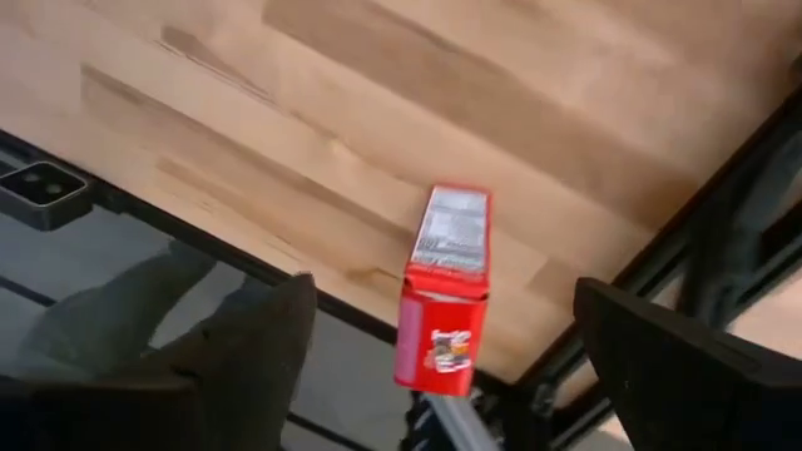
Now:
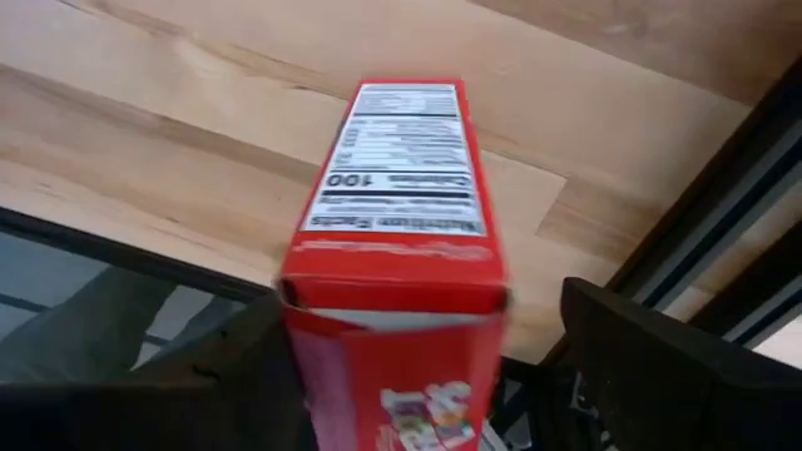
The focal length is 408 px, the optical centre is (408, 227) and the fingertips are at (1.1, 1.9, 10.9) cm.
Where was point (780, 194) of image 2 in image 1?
[669, 281]
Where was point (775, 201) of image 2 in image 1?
[667, 284]
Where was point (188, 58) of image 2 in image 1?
[337, 151]
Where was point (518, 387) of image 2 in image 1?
[496, 400]
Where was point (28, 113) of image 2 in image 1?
[217, 159]
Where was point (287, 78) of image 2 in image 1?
[392, 171]
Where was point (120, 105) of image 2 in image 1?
[282, 167]
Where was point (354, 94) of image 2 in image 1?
[429, 189]
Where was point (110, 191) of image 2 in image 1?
[247, 213]
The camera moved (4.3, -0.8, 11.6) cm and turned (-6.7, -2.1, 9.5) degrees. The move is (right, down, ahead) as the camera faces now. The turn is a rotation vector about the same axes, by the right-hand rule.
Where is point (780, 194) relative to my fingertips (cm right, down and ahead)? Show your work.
Same point in image 1: (669, 281)
Lens distortion: small
Corrected for the turn = (669, 281) rotated by (6.7, 2.1, -9.5) degrees = (691, 188)
Disparity in x = 691 - 780 = -89 px
Pixels from centre = 691 - 408 = 283 px
Depth = (focal length × move right - pixels from centre × move ahead) / disparity = (408 × 4.3 - 283 × 11.6) / (-89) = (1754.4 - 3282.8) / (-89) = -1528.4 / (-89) = 17.2 cm
Right of the camera ≈ 15.9 cm
Down from the camera ≈ -1.4 cm
From the fingertips = (right, down, depth) - fingertips = (15.9, -1.4, 17.2) - (1.1, 1.9, 10.9) = (14.8, -3.3, 6.3) cm
Would closing now pinch that exact spot? no
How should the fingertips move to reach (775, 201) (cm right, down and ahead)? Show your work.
Same point in image 1: (667, 284)
Lens distortion: small
Corrected for the turn = (667, 284) rotated by (6.7, 2.1, -9.5) degrees = (690, 191)
Disparity in x = 690 - 775 = -85 px
Pixels from centre = 690 - 408 = 282 px
Depth = (focal length × move right - pixels from centre × move ahead) / disparity = (408 × 4.3 - 282 × 11.6) / (-85) = (1754.4 - 3271.2) / (-85) = -1516.8 / (-85) = 17.8 cm
Right of the camera ≈ 16.2 cm
Down from the camera ≈ -1.2 cm
From the fingertips = (right, down, depth) - fingertips = (16.2, -1.2, 17.8) - (1.1, 1.9, 10.9) = (15.1, -3.1, 6.9) cm
Would closing now pinch that exact spot? no
